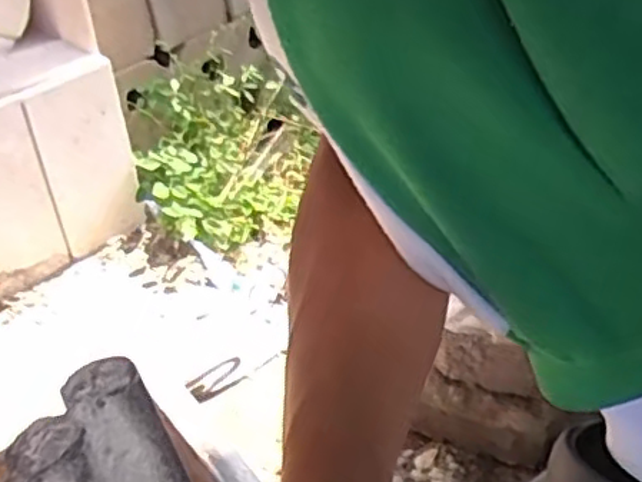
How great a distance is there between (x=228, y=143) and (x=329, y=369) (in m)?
0.68

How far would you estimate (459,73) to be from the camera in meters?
0.22

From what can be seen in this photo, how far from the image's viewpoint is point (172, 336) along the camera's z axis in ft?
2.58

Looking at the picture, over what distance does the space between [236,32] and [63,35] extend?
0.25m

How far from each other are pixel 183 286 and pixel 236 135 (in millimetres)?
218

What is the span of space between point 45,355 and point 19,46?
0.31 metres

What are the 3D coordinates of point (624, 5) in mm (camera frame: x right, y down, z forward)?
(74, -57, 201)

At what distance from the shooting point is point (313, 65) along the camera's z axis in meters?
0.23

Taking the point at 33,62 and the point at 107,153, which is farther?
the point at 107,153

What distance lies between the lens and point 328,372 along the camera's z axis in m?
0.30

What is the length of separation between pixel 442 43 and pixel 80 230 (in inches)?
28.56

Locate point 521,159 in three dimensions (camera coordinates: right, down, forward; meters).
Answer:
(0.059, -0.024, 0.240)

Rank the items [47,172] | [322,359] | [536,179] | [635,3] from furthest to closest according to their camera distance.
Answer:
[47,172]
[322,359]
[536,179]
[635,3]

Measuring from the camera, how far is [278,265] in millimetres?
895

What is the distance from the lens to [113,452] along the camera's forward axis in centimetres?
15.3

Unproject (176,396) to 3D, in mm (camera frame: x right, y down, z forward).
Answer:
(-136, 146, 730)

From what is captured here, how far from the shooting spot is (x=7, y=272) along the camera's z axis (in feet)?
2.69

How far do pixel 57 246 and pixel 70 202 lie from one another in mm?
51

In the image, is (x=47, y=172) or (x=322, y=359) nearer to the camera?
(x=322, y=359)

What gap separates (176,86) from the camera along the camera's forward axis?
0.91 meters

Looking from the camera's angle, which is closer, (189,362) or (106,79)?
(189,362)

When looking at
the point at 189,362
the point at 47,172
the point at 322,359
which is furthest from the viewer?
the point at 47,172

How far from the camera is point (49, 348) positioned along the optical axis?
0.80 metres
